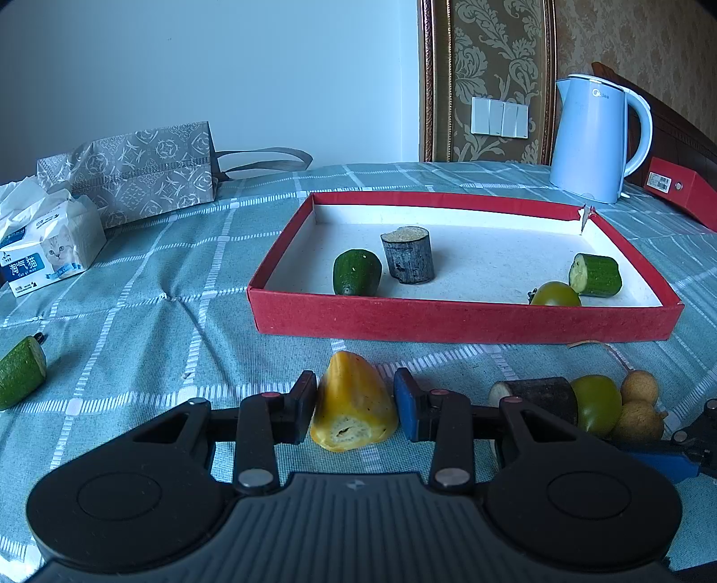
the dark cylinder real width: 0.033 meters
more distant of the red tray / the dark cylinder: the dark cylinder
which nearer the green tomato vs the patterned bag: the green tomato
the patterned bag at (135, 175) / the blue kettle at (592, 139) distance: 0.740 meters
